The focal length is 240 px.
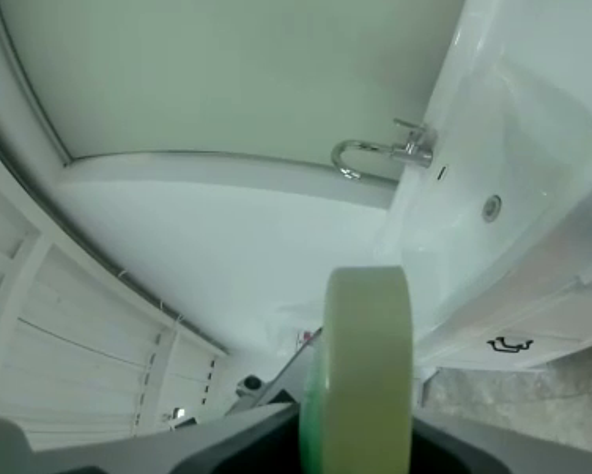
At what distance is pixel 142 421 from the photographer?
221.0 centimetres

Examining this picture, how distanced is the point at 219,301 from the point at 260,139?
1580 mm

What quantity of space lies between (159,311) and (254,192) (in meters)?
2.33

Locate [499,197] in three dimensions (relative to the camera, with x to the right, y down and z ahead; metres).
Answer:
(0.471, -0.117, 0.447)

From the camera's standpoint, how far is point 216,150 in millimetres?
1019

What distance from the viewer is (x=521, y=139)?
371 millimetres

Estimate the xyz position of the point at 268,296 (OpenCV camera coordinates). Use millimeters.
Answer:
(-214, 442, 1755)

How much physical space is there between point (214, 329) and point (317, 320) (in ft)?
6.47

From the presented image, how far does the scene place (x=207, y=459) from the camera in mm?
48

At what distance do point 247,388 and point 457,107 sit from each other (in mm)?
670

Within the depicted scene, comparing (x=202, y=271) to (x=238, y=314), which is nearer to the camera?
(x=202, y=271)

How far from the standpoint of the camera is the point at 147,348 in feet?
8.42

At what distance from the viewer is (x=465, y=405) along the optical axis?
40.58 inches

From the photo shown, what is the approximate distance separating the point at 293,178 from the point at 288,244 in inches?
13.89

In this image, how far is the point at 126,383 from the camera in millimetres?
2156

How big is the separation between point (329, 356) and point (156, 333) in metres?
3.45

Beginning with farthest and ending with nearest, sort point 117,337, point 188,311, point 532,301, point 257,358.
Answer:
1. point 257,358
2. point 188,311
3. point 117,337
4. point 532,301

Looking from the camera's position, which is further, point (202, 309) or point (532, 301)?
point (202, 309)

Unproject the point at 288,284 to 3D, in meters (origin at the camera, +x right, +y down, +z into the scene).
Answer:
(-0.049, 0.299, 1.508)

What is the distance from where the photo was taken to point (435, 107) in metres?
0.53

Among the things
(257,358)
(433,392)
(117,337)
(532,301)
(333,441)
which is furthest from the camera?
(257,358)

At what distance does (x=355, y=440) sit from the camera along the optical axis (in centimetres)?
5.3

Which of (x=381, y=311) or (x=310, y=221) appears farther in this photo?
(x=310, y=221)
